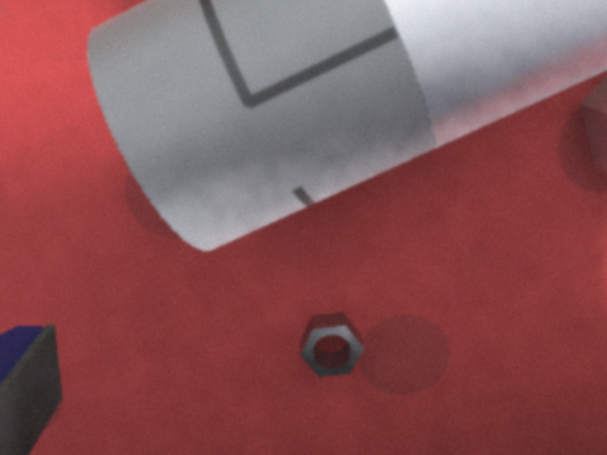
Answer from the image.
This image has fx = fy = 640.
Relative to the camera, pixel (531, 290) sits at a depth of eleven centimetres.
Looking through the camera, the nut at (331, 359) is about twelve centimetres away.
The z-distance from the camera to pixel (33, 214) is eleven centimetres.
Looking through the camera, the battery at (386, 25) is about seven centimetres away.
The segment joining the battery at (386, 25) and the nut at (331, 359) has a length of seven centimetres.
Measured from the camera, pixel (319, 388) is twelve centimetres away.
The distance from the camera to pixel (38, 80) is ten centimetres.
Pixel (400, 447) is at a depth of thirteen centimetres.
